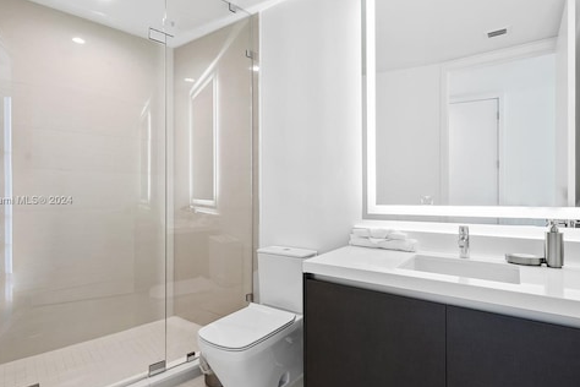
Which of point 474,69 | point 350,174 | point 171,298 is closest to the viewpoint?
point 474,69

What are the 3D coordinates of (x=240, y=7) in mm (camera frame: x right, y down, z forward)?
(-346, -1326, 2448)

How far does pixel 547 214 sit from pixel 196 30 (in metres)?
2.35

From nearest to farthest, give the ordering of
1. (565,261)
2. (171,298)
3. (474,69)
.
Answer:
(565,261) < (474,69) < (171,298)

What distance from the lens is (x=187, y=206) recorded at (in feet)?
7.97

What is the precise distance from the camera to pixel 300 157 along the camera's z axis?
220cm

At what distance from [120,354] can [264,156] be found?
1654mm

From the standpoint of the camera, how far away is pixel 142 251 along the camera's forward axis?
264 cm

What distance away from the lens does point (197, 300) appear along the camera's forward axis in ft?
7.87

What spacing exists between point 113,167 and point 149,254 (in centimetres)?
71

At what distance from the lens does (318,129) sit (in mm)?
2110

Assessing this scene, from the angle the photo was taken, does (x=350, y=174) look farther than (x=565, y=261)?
Yes

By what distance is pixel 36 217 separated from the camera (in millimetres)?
2271

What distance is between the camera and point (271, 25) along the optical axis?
7.83 feet

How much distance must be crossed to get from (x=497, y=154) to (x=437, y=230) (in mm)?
457

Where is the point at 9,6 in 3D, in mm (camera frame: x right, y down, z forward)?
(-1695, -1129, 2149)

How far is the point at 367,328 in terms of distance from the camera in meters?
1.29

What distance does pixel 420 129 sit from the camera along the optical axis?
1.79 metres

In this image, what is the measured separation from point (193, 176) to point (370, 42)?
1482 mm

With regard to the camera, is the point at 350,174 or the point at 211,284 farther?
the point at 211,284

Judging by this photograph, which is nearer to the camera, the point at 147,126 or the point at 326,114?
the point at 326,114

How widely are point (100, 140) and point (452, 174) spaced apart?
2.39 meters

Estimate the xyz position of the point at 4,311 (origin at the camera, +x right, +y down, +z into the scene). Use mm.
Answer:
(-1729, 721, 2112)
